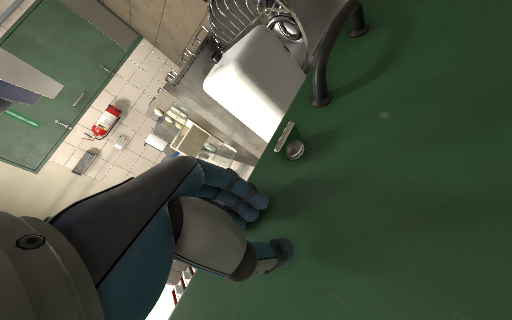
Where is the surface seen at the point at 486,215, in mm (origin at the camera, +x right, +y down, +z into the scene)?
(132, 32, 112)

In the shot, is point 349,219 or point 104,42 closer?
point 349,219

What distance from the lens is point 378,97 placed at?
16.8cm

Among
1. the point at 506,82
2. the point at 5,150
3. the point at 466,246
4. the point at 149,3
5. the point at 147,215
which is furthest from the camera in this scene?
the point at 5,150

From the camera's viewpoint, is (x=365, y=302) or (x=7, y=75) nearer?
(x=365, y=302)

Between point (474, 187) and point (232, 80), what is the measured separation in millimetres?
564

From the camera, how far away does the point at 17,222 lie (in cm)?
4.1

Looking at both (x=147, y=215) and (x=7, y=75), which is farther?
(x=7, y=75)

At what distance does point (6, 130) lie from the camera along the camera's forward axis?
2023 millimetres

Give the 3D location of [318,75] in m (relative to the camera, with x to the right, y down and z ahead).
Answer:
(0.054, -0.072, 0.168)

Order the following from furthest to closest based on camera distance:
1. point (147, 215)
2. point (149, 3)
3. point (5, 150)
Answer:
point (5, 150) > point (149, 3) > point (147, 215)

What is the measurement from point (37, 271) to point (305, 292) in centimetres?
14.1

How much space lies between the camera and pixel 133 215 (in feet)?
0.20

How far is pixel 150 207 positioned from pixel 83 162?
303.4 centimetres

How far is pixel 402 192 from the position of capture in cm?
13.3

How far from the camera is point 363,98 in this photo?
6.83 inches

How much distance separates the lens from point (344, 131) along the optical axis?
0.553 ft

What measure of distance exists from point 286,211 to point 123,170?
118.94 inches

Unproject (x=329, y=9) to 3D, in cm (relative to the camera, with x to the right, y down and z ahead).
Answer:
(24.9, -50.9, 66.3)

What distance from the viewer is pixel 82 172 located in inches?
93.68

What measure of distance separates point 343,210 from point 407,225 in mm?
38

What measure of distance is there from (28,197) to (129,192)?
327.8cm

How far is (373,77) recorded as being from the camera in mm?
178
